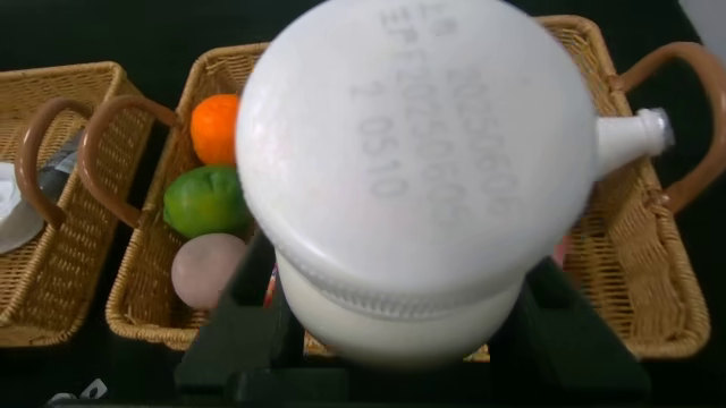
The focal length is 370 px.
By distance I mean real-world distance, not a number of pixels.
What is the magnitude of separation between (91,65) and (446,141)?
1.704 ft

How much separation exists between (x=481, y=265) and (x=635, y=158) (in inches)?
11.27

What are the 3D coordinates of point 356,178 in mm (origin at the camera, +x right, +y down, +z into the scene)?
(0, -4, 56)

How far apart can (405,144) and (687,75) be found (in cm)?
47.5

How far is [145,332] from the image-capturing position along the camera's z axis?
0.848 feet

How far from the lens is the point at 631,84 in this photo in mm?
295

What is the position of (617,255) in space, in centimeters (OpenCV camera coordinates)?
(20.7, 3.8, 29.4)

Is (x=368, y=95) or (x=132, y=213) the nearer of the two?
(x=368, y=95)

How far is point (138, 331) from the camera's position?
260mm

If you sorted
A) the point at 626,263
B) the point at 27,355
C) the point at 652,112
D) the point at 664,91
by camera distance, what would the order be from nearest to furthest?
1. the point at 652,112
2. the point at 626,263
3. the point at 27,355
4. the point at 664,91

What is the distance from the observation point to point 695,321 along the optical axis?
0.704 feet

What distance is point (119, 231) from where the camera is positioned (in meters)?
0.393

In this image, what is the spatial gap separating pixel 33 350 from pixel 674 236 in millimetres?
537

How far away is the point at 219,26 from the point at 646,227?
54.8 cm

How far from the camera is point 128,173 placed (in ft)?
1.379

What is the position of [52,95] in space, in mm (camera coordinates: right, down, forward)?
(-392, -143, 464)

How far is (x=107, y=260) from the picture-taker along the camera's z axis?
1.240 feet

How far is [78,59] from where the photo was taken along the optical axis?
53.3cm

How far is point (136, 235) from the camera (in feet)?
0.991

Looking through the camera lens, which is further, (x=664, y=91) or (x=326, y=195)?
(x=664, y=91)

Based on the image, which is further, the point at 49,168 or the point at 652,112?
the point at 49,168

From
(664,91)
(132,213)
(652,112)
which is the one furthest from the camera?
(664,91)

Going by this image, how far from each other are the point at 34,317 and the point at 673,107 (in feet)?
2.036
